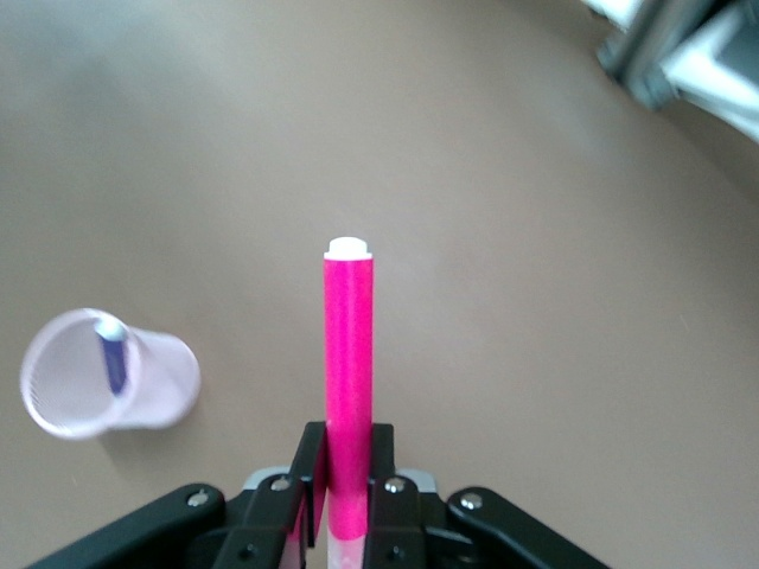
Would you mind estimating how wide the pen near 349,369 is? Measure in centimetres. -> 1.5 centimetres, roughly.
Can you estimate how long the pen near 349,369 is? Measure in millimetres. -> Around 94 millimetres long.
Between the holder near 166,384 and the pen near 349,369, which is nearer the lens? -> That would be the pen.
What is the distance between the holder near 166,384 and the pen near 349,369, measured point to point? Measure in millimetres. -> Straight line: 306 millimetres.
